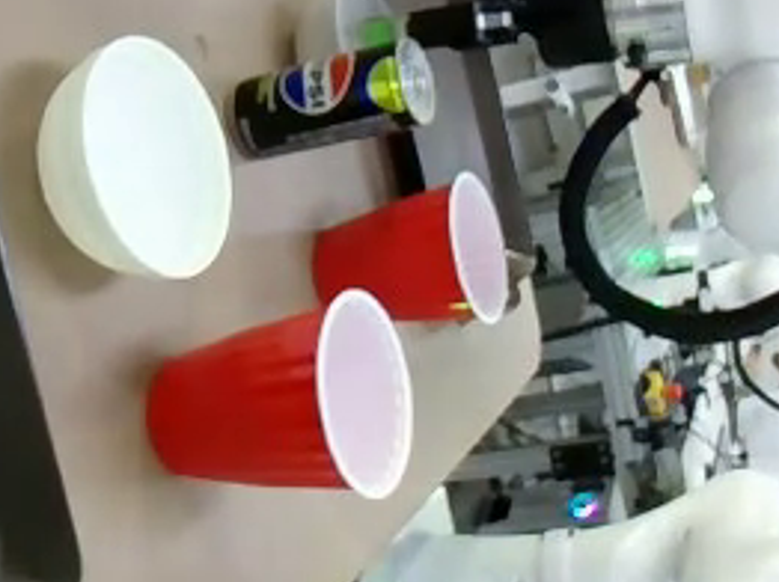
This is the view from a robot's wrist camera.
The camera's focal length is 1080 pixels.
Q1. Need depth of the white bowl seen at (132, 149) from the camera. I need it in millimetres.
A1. 473 mm

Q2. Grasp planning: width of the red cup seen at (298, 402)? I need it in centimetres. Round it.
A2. 7 cm

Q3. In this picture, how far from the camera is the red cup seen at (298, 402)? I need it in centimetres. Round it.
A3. 46 cm

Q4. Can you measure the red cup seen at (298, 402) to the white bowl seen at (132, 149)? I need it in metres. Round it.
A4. 0.13 m

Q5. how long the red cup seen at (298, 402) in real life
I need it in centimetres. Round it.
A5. 13 cm

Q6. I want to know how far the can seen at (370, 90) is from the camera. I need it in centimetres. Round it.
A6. 59 cm

